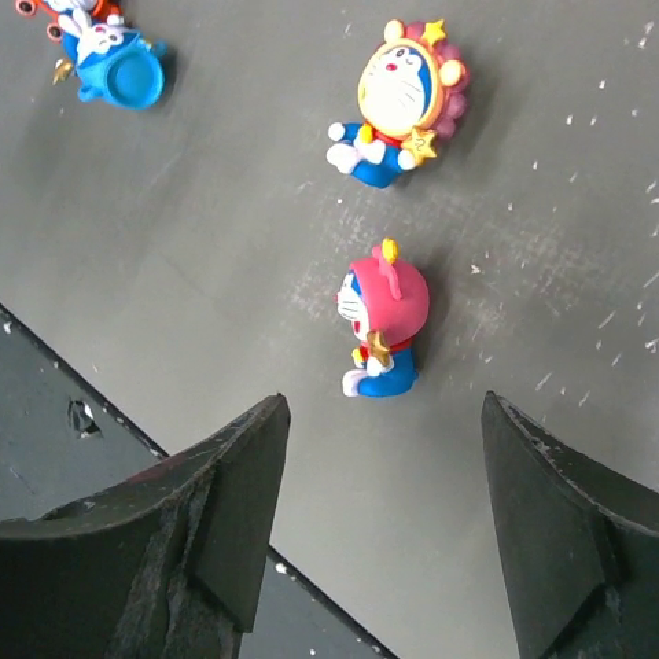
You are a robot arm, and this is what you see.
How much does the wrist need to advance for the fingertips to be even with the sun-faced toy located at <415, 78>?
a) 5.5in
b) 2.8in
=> b) 2.8in
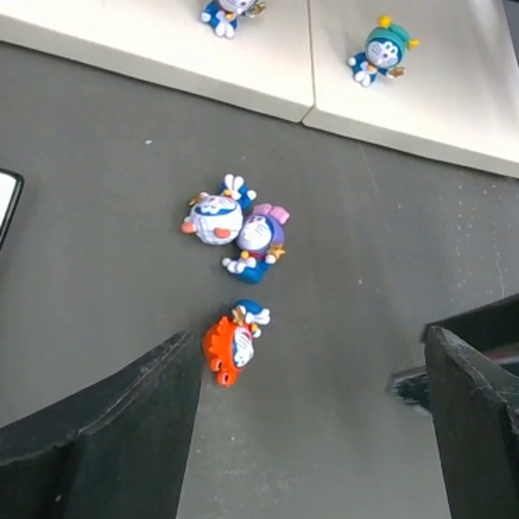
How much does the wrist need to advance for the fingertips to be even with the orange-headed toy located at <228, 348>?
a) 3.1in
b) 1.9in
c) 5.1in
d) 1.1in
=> a) 3.1in
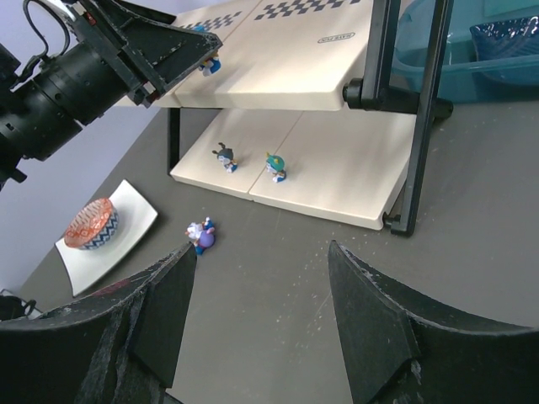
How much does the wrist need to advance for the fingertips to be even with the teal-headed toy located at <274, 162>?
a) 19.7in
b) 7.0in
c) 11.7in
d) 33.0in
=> c) 11.7in
